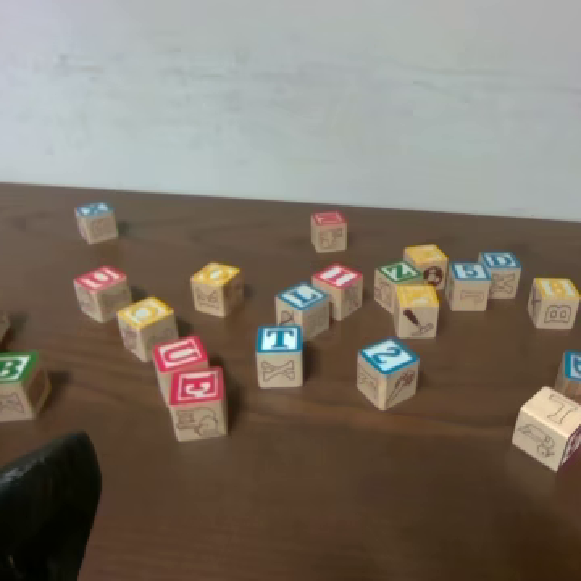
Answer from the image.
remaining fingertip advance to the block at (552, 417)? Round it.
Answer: 0.17 metres
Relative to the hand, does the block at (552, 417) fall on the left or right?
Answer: right
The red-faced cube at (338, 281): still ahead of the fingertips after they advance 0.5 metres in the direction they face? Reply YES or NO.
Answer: NO
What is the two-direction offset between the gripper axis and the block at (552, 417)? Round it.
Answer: 0.11 metres to the right, 0.12 metres down
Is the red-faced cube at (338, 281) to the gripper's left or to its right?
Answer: left
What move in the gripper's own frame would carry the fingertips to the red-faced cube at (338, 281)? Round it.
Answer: 0.02 metres to the left, 0.10 metres down, 0.31 metres forward
